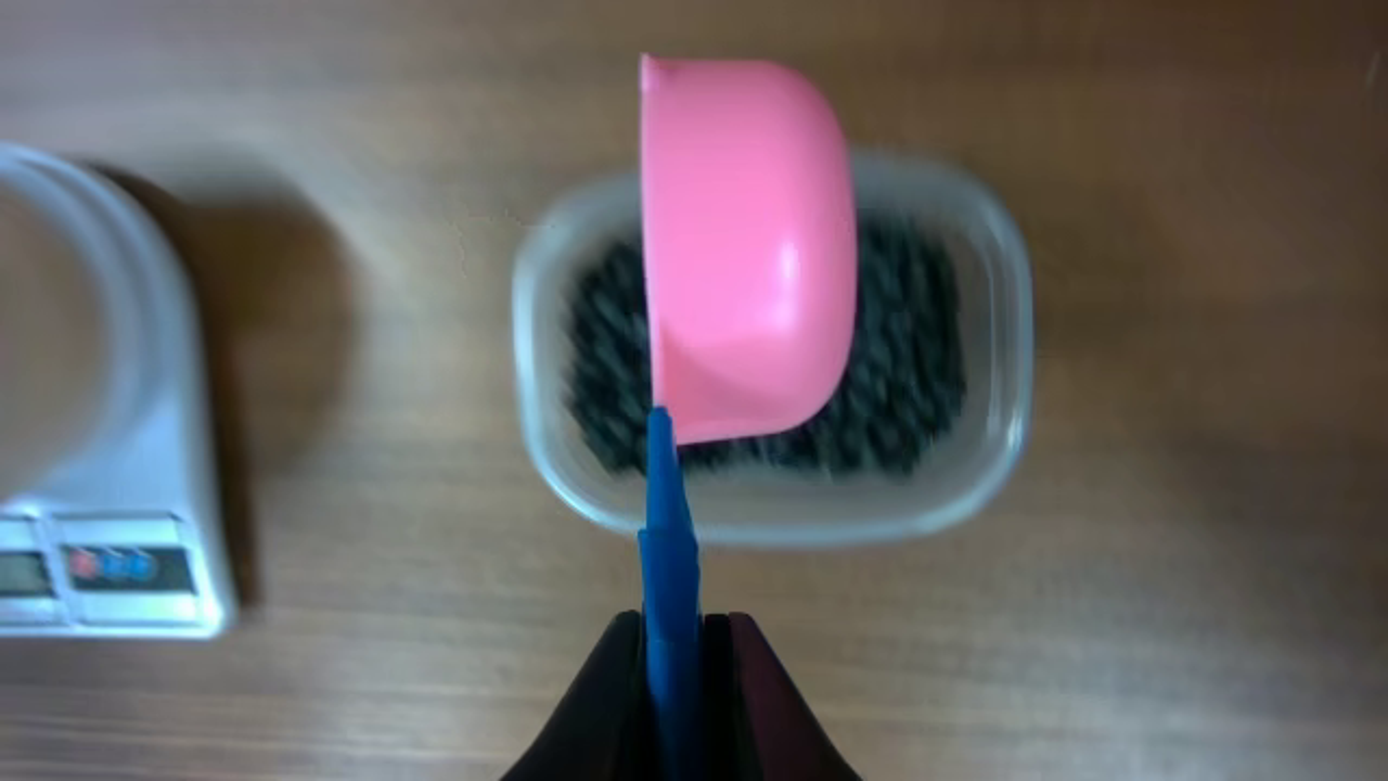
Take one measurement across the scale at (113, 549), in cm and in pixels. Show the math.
Physical size ≈ 20.4 cm
Edges: (118, 189), (118, 636)
Size in the image = 636 - 189 = 447 px
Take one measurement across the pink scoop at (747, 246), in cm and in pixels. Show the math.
Physical size ≈ 4.0 cm
Edges: (644, 251), (854, 241)
Size in the image = √((854 - 644)² + (251 - 241)²) = 210 px
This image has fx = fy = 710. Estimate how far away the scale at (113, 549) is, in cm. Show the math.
Depth = focal length · physical size / size in the image = 710 · 20.4 / 447 = 32.4 cm
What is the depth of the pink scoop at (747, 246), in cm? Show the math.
Depth = focal length · physical size / size in the image = 710 · 4.0 / 210 = 13.5 cm
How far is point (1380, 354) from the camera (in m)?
0.266
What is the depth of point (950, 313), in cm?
24.2
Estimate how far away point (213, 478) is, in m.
0.322
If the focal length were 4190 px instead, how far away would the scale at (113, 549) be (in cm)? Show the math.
Depth = focal length · physical size / size in the image = 4190 · 20.4 / 447 = 191.2 cm
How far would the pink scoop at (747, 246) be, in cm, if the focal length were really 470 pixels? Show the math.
Depth = focal length · physical size / size in the image = 470 · 4.0 / 210 = 9.0 cm
